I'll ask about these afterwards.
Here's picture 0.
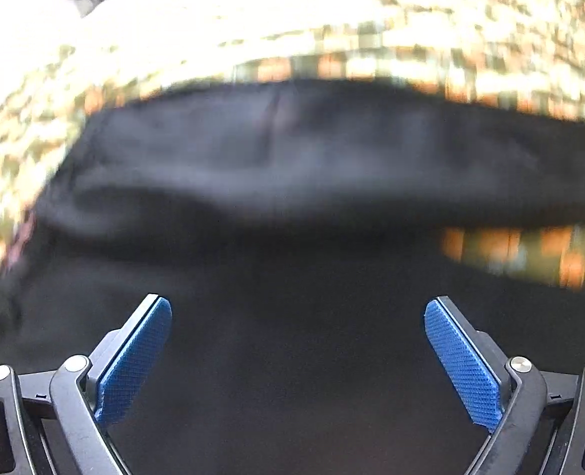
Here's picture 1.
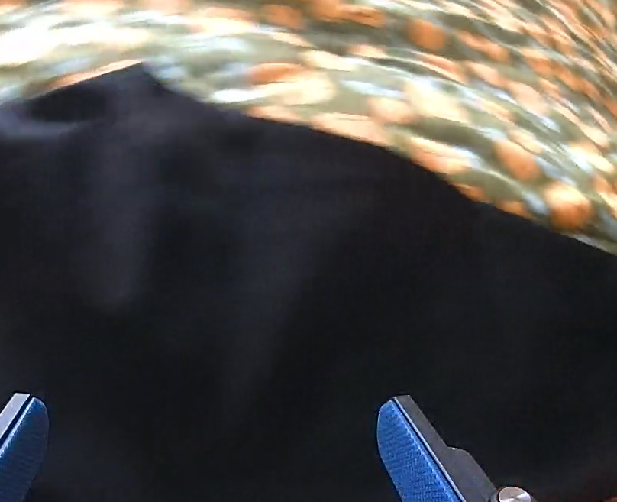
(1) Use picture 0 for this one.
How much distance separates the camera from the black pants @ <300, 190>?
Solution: 18.0 cm
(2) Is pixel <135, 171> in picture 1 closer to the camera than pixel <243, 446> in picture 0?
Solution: no
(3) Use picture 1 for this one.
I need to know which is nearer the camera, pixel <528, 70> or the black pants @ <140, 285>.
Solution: the black pants @ <140, 285>
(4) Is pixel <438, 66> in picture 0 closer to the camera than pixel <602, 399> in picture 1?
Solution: no
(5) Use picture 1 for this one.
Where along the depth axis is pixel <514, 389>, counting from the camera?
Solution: 23.0 cm
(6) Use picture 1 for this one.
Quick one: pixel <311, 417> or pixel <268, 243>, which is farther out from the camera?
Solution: pixel <268, 243>
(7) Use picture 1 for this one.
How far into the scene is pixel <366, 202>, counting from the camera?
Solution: 26.0 cm
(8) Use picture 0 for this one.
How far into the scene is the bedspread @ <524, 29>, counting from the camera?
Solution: 41.7 cm
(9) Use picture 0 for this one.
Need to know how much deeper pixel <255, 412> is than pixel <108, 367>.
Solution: 6.8 cm
